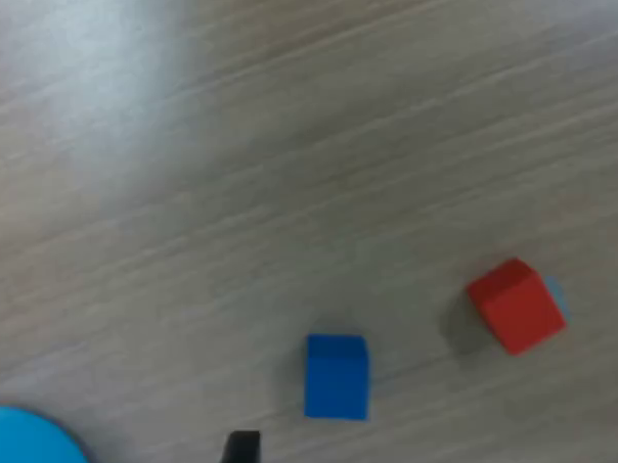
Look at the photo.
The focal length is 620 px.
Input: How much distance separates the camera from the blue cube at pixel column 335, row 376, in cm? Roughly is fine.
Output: About 25 centimeters.
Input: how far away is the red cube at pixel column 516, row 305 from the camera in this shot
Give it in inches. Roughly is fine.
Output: Its depth is about 10 inches.
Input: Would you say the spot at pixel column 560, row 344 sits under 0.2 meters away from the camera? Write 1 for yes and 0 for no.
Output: 0
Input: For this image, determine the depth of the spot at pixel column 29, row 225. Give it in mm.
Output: It's roughly 261 millimeters from the lens.
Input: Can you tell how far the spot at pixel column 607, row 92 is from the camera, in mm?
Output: The camera is 255 millimeters from the spot at pixel column 607, row 92.
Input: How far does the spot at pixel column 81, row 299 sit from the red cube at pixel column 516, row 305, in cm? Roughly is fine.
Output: The distance is about 18 centimeters.
